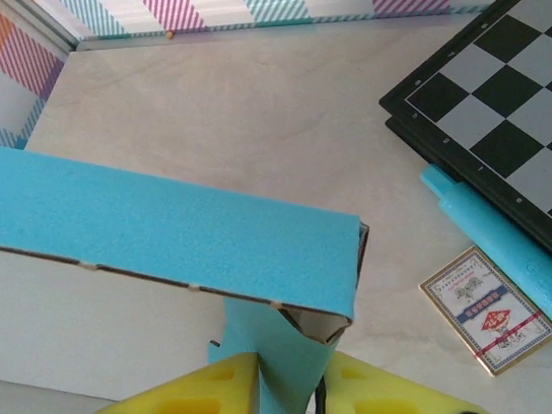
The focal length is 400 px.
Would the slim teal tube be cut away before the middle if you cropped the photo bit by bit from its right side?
yes
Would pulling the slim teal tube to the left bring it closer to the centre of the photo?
yes
